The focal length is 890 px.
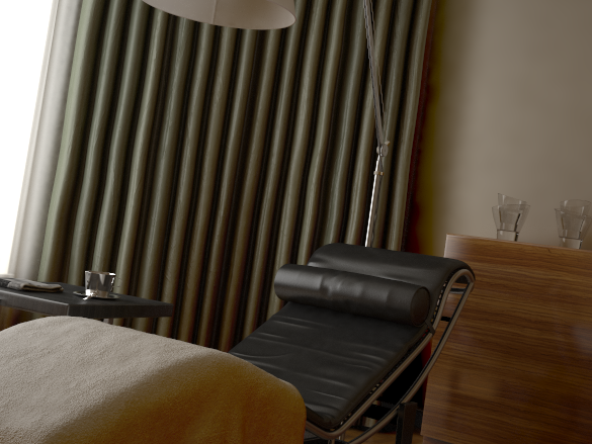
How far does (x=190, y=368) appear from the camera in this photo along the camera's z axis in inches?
79.3

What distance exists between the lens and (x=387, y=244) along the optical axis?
157 inches

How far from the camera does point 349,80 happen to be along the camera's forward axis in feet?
13.0

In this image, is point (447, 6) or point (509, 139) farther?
point (447, 6)

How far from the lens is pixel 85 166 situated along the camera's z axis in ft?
12.6

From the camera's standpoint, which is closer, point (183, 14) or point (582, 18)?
point (183, 14)

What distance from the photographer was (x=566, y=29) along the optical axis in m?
3.81

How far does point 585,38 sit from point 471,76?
0.56 metres

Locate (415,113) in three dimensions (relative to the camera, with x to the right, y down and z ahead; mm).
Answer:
(539, -489, 3993)

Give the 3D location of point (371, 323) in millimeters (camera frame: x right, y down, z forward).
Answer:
(250, 331, 2936)

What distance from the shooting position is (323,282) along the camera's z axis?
118 inches

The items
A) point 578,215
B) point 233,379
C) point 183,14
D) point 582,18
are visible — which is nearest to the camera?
point 233,379

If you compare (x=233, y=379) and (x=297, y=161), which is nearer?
(x=233, y=379)

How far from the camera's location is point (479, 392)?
135 inches

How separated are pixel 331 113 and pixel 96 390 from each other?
7.57 feet

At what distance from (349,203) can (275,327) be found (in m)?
1.08

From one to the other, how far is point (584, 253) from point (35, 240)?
2246mm

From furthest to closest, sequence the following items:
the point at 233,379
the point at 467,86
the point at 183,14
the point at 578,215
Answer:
1. the point at 467,86
2. the point at 578,215
3. the point at 183,14
4. the point at 233,379

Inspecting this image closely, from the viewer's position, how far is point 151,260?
3.82 metres

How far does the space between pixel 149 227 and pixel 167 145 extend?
355mm

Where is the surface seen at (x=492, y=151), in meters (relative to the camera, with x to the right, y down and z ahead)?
(0.89, -0.32, 3.97)

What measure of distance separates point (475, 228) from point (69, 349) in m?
2.31

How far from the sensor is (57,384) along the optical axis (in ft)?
6.38
